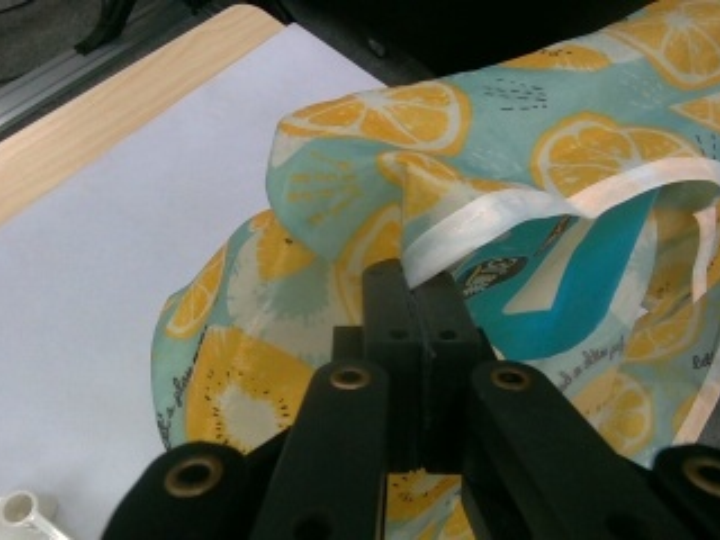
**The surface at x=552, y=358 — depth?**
14.8 cm

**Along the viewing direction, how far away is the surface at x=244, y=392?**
14.4 cm

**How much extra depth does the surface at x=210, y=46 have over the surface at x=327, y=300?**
32.8 cm

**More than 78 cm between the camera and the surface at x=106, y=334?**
no

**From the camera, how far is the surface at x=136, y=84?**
42.5 cm

